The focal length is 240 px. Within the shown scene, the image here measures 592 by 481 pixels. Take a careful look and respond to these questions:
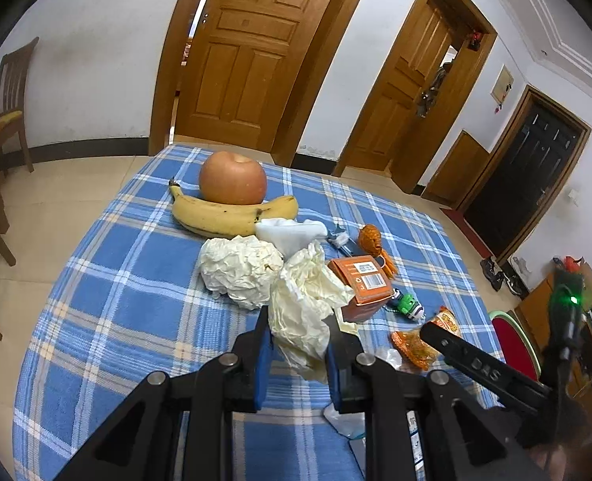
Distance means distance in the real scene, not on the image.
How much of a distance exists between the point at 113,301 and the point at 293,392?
6.05 inches

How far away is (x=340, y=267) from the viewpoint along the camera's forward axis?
0.182 meters

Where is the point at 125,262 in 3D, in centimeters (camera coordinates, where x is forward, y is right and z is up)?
(17.4, -15.0, -1.8)

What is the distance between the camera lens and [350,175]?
2.009 m

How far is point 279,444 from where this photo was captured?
116 mm

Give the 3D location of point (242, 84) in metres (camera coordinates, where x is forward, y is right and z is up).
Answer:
(1.409, -0.372, 1.085)

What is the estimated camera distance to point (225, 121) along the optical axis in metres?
1.576

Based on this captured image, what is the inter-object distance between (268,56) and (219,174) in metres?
1.582

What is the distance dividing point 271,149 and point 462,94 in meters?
1.811

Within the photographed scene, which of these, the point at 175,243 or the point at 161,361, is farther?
the point at 175,243

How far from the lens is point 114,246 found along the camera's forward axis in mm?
180

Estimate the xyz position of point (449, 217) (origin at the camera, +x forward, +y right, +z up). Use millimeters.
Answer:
(2279, 1677, 274)

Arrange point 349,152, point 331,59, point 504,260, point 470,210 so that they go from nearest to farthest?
point 331,59 < point 349,152 < point 504,260 < point 470,210

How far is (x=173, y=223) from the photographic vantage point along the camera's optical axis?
22.6 centimetres

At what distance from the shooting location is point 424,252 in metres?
0.346

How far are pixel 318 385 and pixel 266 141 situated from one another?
179.0 cm

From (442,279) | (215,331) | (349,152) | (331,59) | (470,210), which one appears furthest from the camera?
(470,210)

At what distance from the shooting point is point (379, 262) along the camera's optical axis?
251mm

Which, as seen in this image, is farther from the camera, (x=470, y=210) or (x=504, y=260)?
(x=470, y=210)

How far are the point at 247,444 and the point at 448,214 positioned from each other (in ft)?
9.368

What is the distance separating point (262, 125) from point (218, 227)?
1.651 metres

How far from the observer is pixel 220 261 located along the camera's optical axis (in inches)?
6.56

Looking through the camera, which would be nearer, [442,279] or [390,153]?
[442,279]
